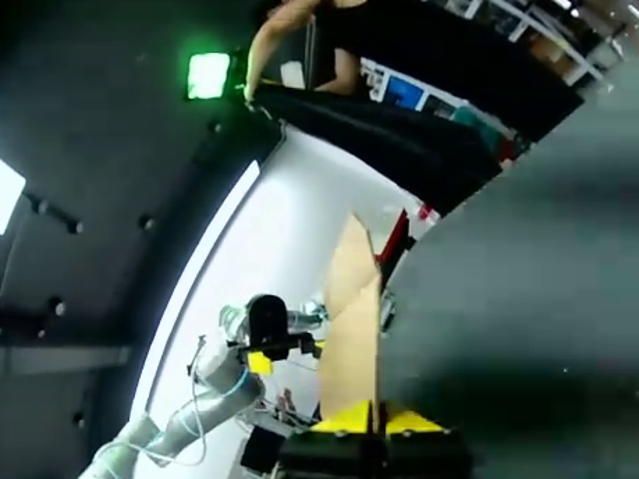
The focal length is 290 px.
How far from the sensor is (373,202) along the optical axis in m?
3.56

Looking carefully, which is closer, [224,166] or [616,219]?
[616,219]

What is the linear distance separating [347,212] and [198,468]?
3.62m

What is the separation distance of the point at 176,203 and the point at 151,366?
6.375 ft

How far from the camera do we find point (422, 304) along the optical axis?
0.45 m

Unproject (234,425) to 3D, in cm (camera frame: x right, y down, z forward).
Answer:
(-103.8, 197.2, 266.2)

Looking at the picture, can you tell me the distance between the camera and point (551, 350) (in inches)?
5.03

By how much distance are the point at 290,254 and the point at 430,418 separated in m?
3.14

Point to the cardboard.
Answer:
(348, 308)

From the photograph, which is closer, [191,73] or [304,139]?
[191,73]

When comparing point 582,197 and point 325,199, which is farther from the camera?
point 325,199

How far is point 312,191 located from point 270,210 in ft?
1.85

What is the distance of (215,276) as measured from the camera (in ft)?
10.75

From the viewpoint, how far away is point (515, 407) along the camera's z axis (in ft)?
0.42

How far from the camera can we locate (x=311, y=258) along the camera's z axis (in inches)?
130.63

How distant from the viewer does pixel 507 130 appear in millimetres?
2207

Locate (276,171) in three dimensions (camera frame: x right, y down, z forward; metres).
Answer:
(-0.581, -0.891, 3.749)

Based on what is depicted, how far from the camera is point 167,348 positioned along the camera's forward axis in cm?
299.9
